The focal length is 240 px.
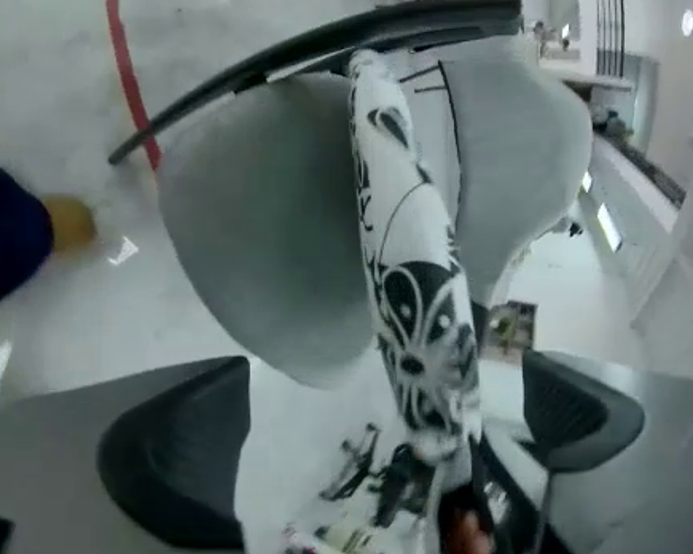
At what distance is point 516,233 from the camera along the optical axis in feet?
1.396

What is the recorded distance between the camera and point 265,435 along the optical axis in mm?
937

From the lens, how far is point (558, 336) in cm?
230.7

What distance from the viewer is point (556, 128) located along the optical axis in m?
0.263

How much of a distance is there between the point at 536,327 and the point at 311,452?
9.456 ft

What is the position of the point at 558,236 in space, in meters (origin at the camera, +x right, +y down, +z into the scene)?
(3.833, -0.631, 3.312)

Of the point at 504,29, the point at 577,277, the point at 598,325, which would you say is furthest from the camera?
the point at 577,277

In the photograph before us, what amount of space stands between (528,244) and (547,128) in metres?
0.252

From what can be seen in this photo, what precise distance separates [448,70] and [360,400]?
1.849 meters

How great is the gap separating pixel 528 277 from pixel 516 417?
2265 millimetres

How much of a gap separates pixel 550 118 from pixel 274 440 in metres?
1.386

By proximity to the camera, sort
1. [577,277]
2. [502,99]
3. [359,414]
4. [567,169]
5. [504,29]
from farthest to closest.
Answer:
[577,277]
[359,414]
[567,169]
[502,99]
[504,29]

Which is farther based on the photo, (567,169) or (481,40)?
(567,169)

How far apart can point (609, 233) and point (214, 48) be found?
4895 mm

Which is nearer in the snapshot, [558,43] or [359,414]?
[359,414]

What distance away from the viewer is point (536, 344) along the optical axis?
237.4 centimetres

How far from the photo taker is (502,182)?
1.290 ft

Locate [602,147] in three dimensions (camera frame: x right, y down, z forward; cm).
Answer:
(551.9, -268.9, 292.6)

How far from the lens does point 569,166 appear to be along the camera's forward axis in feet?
1.012

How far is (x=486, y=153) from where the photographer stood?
36.7 cm

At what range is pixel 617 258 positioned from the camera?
100.55 inches

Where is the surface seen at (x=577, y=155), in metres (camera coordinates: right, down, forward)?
(0.428, -0.219, 0.286)

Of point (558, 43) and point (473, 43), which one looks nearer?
point (473, 43)
